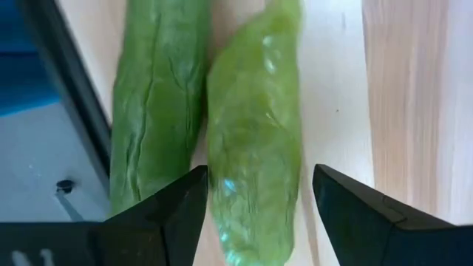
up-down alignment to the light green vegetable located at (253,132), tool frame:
Up by 2 centimetres
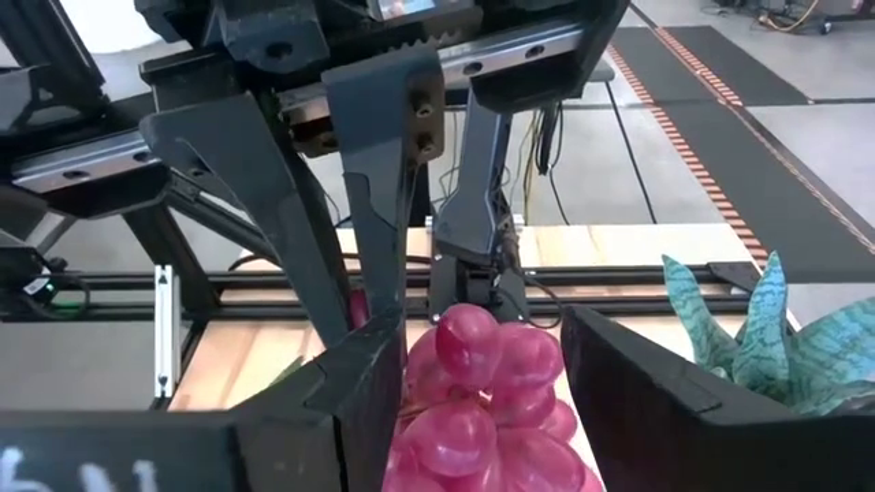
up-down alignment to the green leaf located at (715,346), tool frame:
Down by 14 centimetres
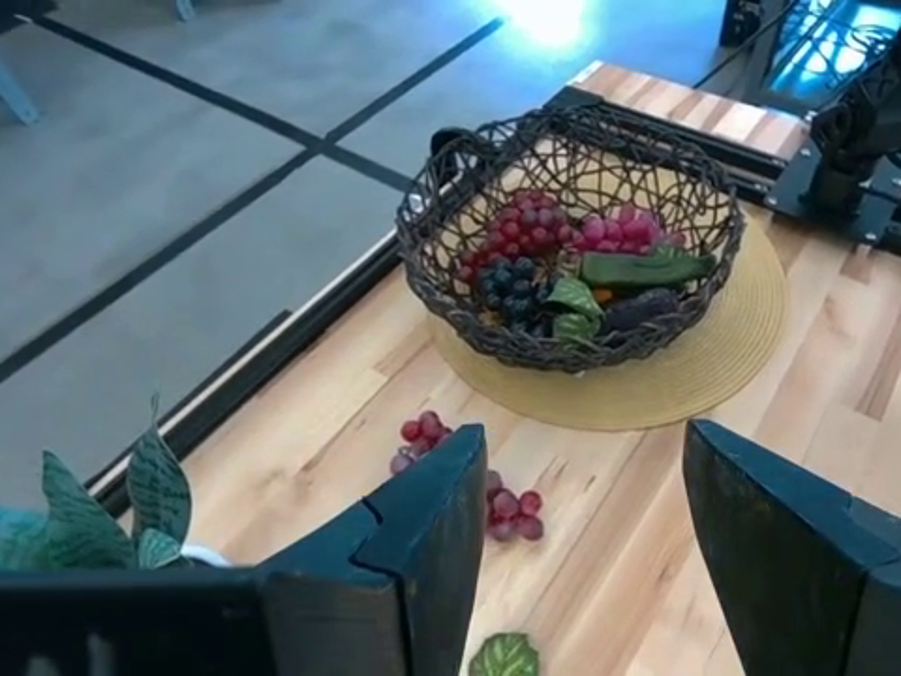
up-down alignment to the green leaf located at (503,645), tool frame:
Down by 28 centimetres
